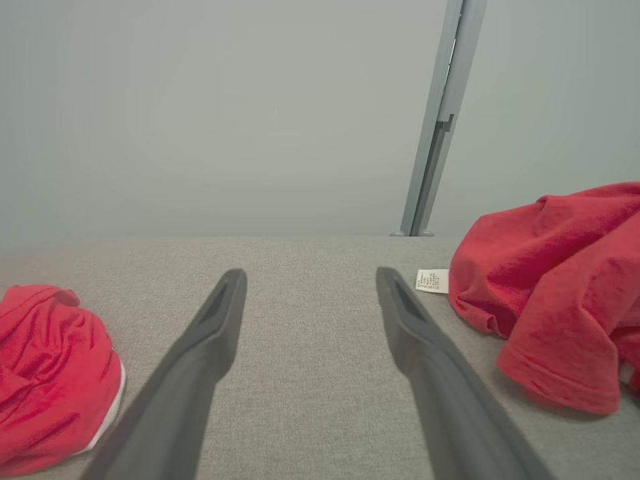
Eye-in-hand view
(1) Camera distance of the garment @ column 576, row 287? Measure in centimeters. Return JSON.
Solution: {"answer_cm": 19.4}
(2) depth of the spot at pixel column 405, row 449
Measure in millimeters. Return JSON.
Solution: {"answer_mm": 184}
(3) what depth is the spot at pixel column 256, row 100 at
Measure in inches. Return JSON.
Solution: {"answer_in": 23.7}
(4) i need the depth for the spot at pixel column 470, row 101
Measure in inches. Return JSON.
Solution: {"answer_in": 26.5}
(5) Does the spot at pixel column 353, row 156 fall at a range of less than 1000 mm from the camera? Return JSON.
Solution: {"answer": true}
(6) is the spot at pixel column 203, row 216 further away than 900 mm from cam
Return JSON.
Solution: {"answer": false}
